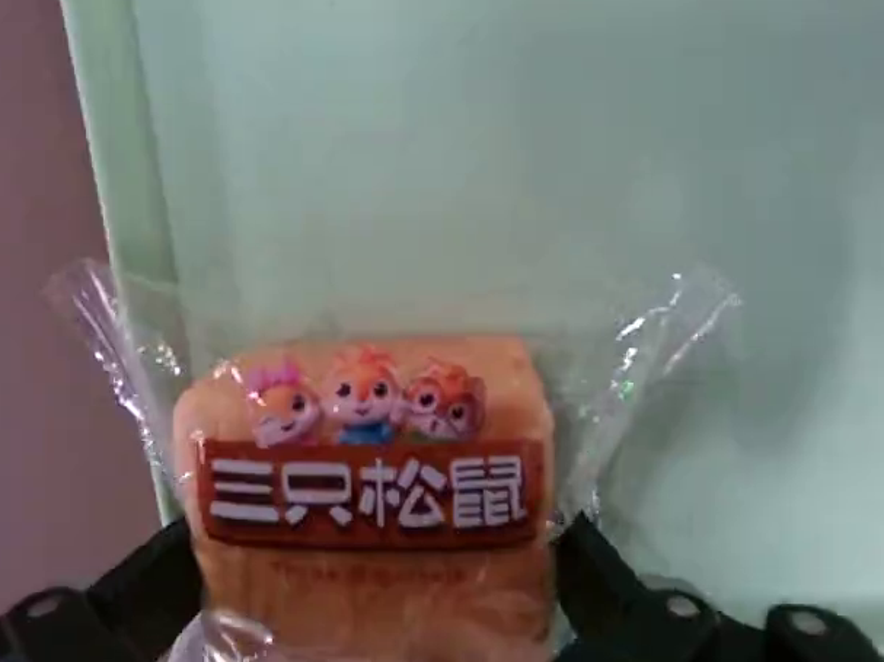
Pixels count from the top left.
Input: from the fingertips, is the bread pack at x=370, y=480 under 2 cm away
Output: no
